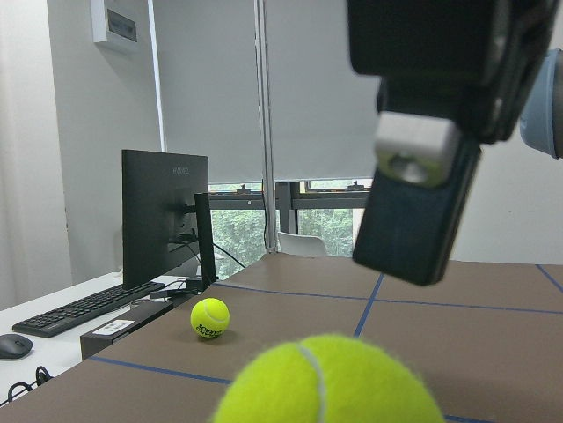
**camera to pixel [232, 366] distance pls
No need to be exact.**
62 cm

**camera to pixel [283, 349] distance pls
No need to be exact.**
13 cm

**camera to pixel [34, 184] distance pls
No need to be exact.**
214 cm

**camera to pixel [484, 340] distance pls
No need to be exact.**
67 cm

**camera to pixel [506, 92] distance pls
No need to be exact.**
13 cm

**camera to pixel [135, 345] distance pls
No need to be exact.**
70 cm

